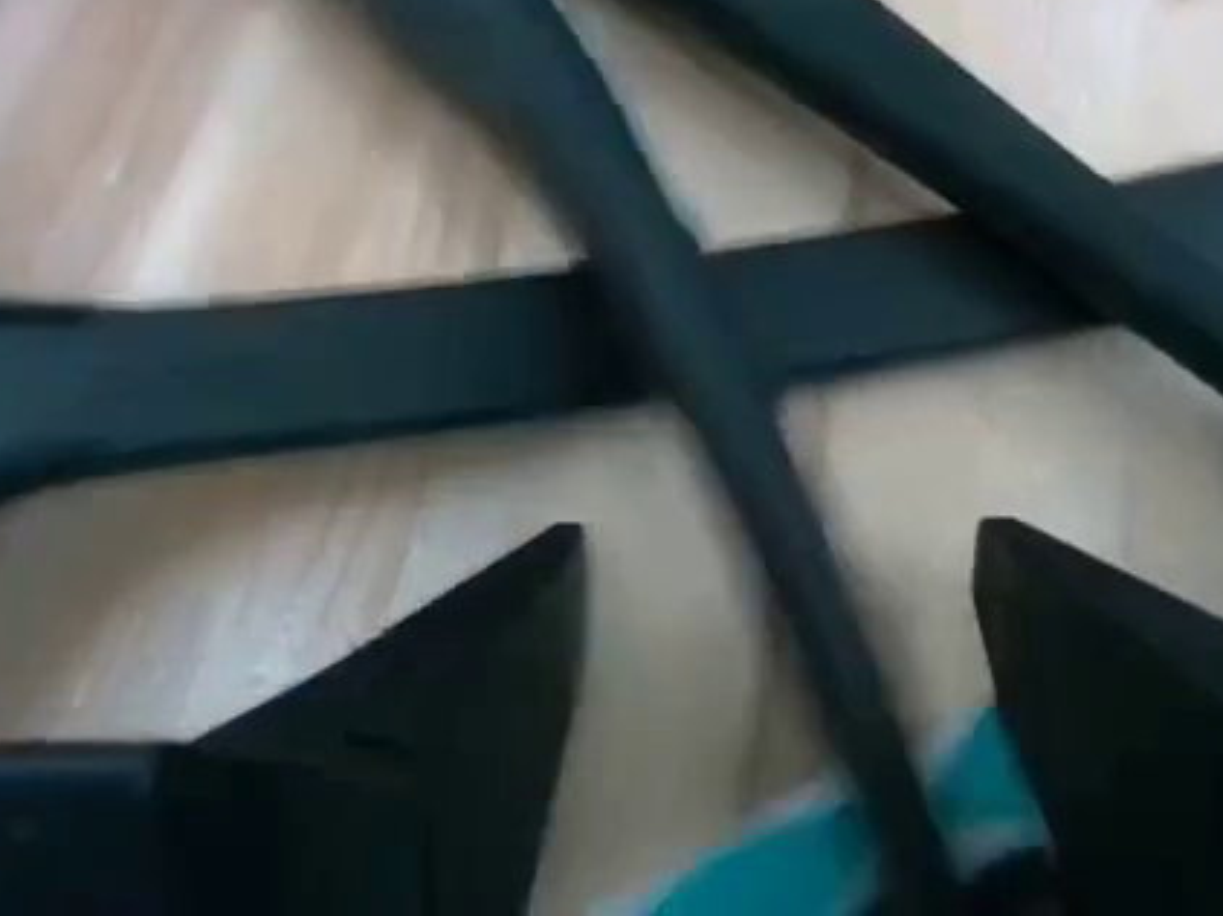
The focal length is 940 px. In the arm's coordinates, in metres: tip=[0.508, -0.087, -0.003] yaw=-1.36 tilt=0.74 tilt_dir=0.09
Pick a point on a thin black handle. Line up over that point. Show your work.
Thin black handle: pixel (740, 456)
Going straight down, the gripper lands at: (788, 567)
Error right in the picture ≈ -0.007 m
Error up in the picture ≈ 0.010 m
Picture right, in the arm's axes = (cos(yaw), sin(yaw)) = (cos(-1.36), sin(-1.36)) = (0.209, -0.978)
Picture up, in the arm's axes = (-sin(yaw), cos(yaw)) = (0.978, 0.209)
Move = error right * picture right + error up * picture up = -0.007 * (0.209, -0.978) + 0.010 * (0.978, 0.209) = (0.008, 0.009) m
New position = tip + move = (0.508, -0.087) + (0.008, 0.009) = (0.516, -0.078) m
Length of the move = sqrt(0.008^2 + 0.009^2) = 0.012 m
Lined up before moving (within 0.02 m)? 0.012 < 0.02, so yes
